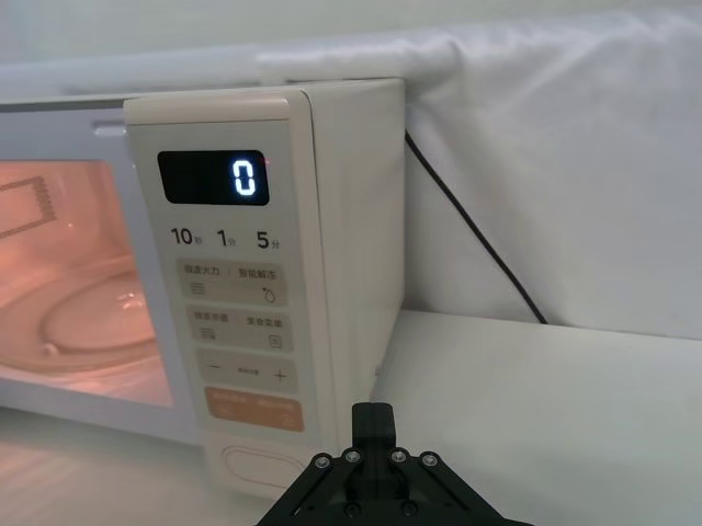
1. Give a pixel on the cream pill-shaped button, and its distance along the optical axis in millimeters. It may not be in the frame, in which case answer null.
(264, 466), 261 mm
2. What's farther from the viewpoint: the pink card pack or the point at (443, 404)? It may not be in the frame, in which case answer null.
null
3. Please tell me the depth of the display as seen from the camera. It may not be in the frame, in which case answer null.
About 190 mm.
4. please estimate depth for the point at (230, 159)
About 184 mm.
